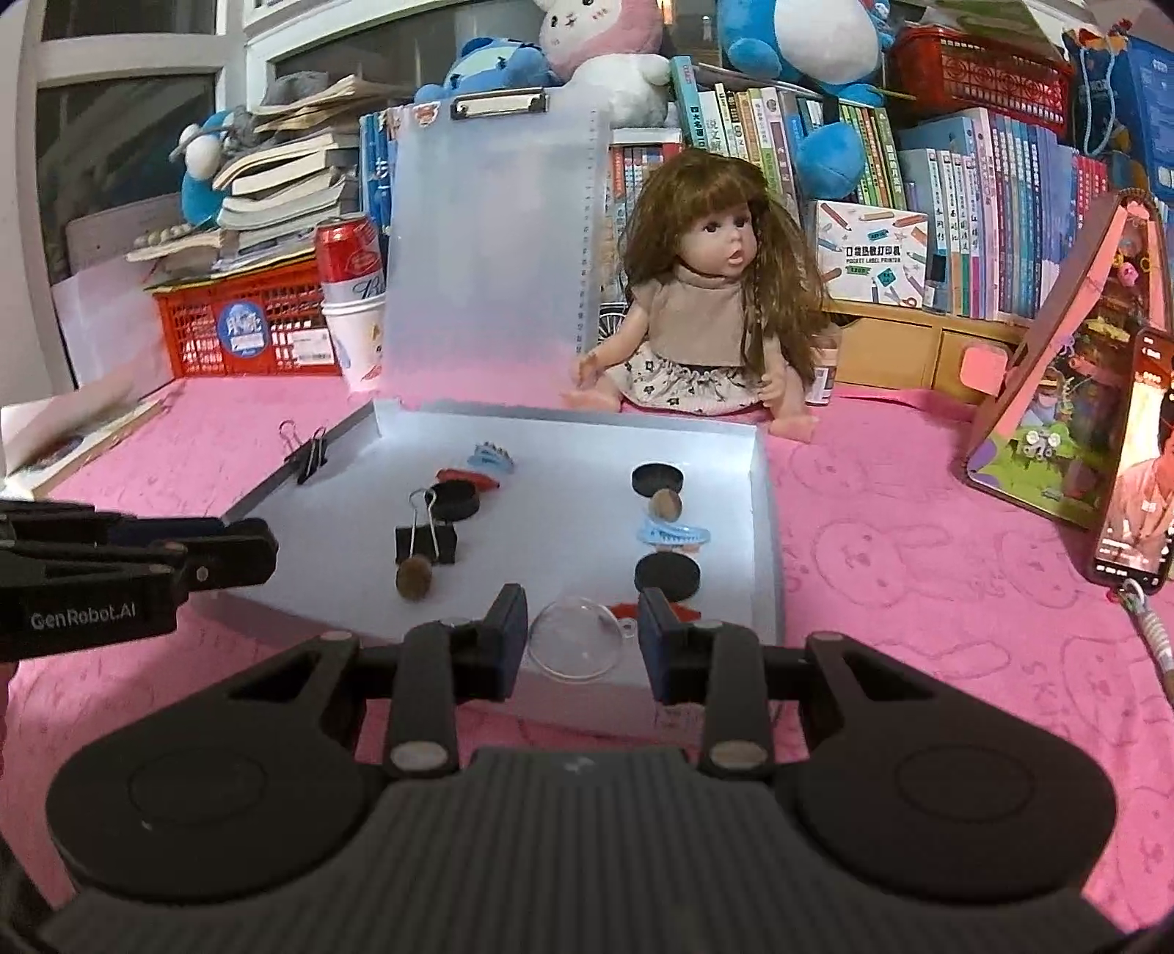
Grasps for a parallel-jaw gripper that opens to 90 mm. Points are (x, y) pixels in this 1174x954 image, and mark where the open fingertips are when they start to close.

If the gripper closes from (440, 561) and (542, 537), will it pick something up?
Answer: No

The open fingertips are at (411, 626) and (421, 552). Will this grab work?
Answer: No

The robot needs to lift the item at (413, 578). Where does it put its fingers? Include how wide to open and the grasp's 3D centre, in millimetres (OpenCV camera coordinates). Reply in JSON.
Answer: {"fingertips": [[379, 599], [454, 579]], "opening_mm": 41, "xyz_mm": [-84, 62, 268]}

